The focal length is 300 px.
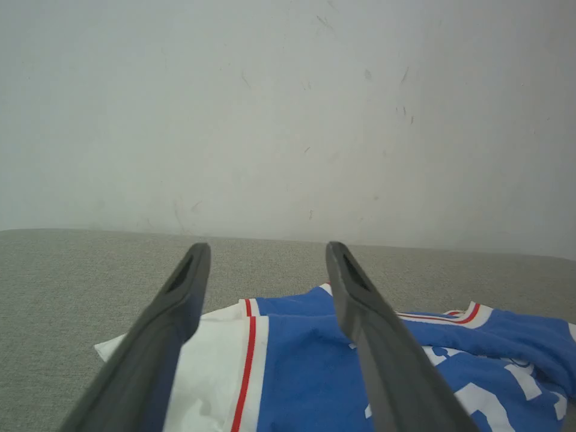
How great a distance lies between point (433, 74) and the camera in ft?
1.635

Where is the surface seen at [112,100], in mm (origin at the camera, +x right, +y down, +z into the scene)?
(-290, -189, 469)

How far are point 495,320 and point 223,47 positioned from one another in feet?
1.635

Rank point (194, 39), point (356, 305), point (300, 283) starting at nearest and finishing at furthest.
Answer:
point (356, 305) → point (300, 283) → point (194, 39)

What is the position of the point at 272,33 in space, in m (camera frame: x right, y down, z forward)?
(-0.024, -0.283, 0.450)

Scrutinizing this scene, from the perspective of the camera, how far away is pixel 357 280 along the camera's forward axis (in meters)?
0.091

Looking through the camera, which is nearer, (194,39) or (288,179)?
(194,39)

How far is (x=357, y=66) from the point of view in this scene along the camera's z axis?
1.583 ft

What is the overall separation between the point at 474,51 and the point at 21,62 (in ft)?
2.406

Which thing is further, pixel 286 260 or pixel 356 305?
pixel 286 260

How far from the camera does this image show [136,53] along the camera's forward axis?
0.443 metres

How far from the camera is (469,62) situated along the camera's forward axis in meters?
0.495

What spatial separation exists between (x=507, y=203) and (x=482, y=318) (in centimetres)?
45.2

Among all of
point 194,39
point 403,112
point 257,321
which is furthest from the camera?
point 403,112

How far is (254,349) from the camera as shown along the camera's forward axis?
0.224 m

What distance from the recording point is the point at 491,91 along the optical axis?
0.520 metres

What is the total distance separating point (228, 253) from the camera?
1.317 ft

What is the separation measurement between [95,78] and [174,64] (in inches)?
5.08

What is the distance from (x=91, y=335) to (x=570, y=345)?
1.348 feet

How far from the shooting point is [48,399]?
7.78 inches

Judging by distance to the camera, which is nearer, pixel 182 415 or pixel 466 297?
pixel 182 415

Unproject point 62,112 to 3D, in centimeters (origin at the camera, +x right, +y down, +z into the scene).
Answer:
(-37.5, -17.2, 46.8)

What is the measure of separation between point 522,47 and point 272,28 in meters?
0.425
